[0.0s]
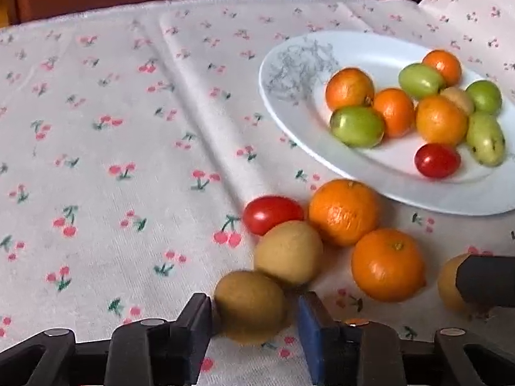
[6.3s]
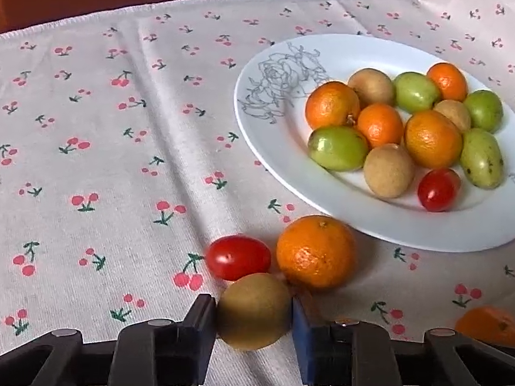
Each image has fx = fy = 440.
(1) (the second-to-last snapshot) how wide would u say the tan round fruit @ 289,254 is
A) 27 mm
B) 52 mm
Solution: A
